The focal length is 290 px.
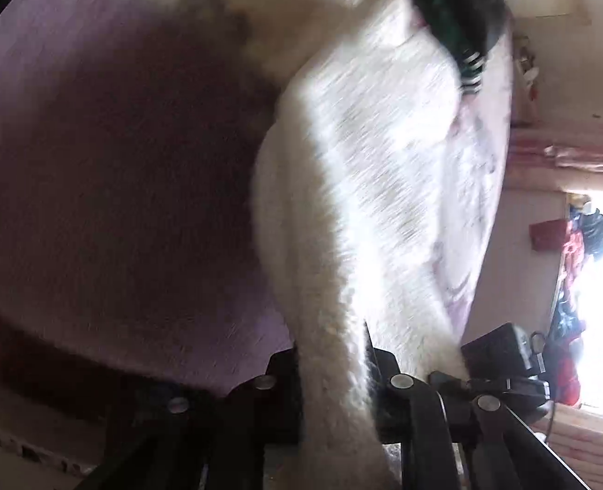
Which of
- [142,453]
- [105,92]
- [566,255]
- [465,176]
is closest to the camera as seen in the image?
[142,453]

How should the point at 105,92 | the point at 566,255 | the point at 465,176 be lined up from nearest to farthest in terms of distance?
1. the point at 105,92
2. the point at 465,176
3. the point at 566,255

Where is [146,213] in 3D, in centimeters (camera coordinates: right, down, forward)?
(-11.2, -2.3, 18.4)

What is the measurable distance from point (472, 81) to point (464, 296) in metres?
0.47

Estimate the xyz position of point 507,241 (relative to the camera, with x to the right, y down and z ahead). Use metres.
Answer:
(1.109, -0.022, 1.252)

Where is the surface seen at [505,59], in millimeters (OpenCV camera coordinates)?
(837, -800, 779)

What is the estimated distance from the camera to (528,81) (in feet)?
3.22

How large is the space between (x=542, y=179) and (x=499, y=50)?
75.3cm

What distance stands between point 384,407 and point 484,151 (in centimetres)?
71.5

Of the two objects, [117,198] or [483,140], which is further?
[483,140]

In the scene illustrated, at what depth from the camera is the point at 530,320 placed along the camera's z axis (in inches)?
39.39

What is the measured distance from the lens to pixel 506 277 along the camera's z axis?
119.0 centimetres

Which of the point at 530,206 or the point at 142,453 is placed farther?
the point at 530,206

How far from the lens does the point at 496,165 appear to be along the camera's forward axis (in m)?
0.68

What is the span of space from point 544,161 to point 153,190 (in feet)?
5.41

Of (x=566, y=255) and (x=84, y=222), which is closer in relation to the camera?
(x=84, y=222)

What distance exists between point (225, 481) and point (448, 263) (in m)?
0.56

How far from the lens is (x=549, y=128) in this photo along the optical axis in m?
1.03

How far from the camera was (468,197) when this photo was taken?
1.727 ft

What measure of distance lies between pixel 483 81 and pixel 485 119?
13.0 centimetres

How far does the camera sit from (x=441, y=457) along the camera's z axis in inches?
1.60

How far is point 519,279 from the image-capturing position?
44.01 inches

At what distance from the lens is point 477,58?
396mm
